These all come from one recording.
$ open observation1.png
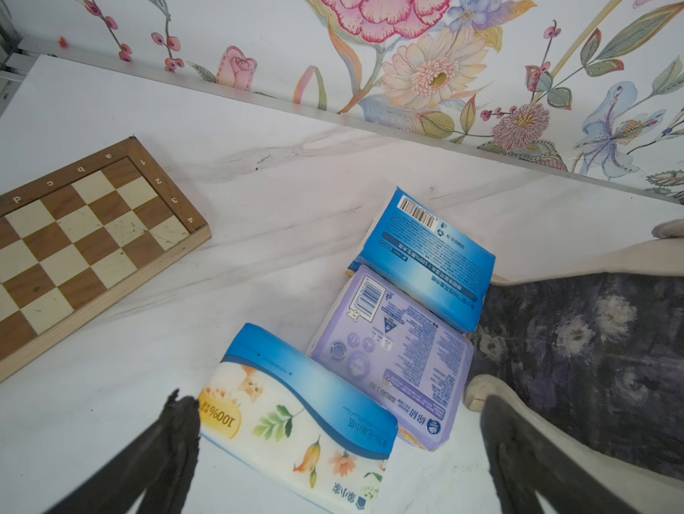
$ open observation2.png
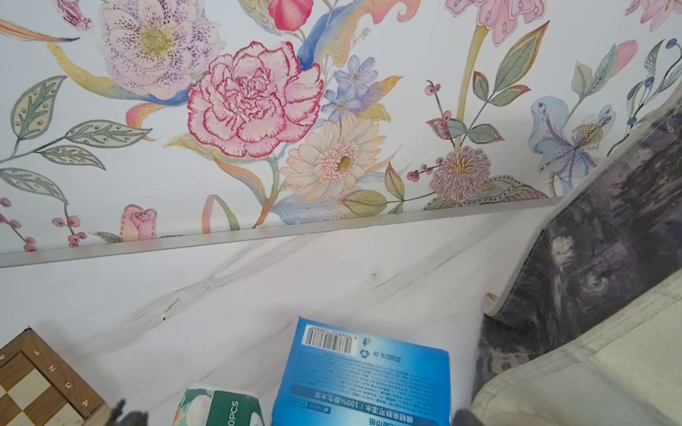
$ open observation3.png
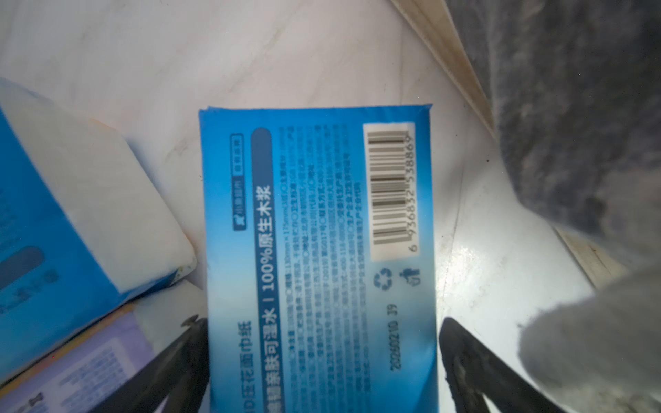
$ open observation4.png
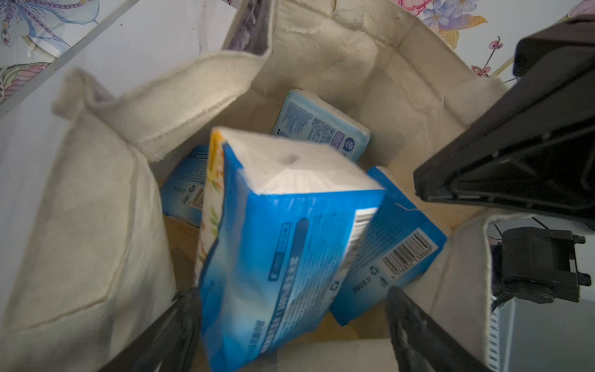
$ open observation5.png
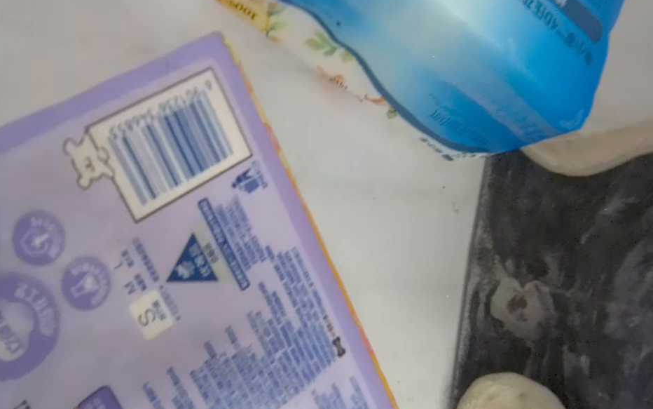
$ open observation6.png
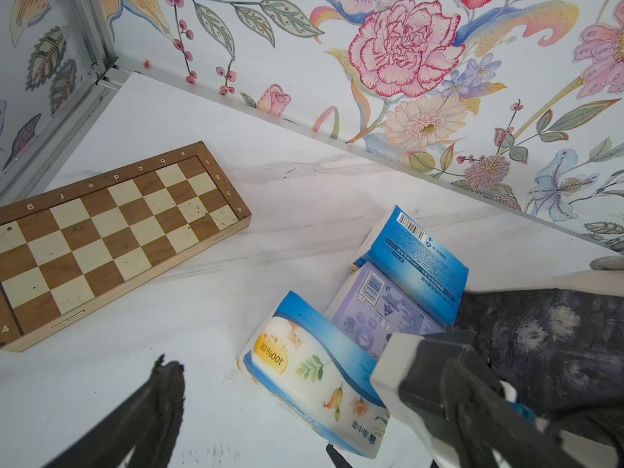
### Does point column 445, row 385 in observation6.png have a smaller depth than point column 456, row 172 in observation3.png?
yep

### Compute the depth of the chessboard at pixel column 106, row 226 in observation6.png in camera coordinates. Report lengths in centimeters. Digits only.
27.2

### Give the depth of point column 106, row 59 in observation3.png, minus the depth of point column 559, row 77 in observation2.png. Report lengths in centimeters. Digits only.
-38.3

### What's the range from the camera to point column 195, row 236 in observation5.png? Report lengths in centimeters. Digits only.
14.5

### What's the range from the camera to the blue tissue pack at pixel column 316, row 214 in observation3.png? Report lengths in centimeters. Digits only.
8.1

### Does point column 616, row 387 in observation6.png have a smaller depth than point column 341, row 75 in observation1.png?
yep

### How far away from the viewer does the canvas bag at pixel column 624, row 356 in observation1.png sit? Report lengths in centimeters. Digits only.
21.4

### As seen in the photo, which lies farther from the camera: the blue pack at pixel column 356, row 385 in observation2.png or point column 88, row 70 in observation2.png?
point column 88, row 70 in observation2.png

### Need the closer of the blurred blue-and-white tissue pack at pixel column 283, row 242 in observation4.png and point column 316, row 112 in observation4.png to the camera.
blurred blue-and-white tissue pack at pixel column 283, row 242 in observation4.png

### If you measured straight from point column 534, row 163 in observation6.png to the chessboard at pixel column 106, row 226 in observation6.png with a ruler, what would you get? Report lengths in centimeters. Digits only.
71.3

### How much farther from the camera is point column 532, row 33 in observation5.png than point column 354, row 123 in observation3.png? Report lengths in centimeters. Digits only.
8.4

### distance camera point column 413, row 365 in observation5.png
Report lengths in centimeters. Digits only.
21.8

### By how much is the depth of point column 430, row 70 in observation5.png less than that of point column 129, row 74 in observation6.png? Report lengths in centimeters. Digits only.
23.1

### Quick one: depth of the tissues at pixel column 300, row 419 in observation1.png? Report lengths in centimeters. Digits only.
19.2

